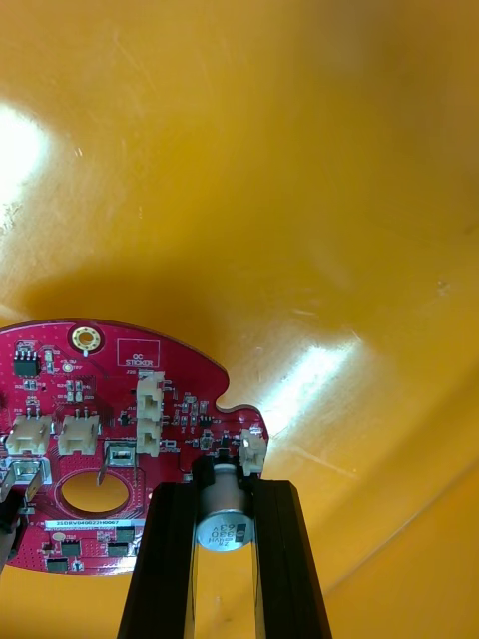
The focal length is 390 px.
i need the depth for the silver cylindrical component @ <223, 524>
A rough figure will do.

about 94 mm

Can you tell how far the spot at pixel <374, 350> is from the camera? A rough figure will do.

about 130 mm

what depth is the spot at pixel <192, 76> at
A rough figure will do.

about 89 mm

How far is the spot at pixel <339, 315> from where the picture was taken? A rough figure will do.

about 122 mm

How far does the spot at pixel <391, 33> lie from the point of view of this shot? A rough figure will do.

about 91 mm

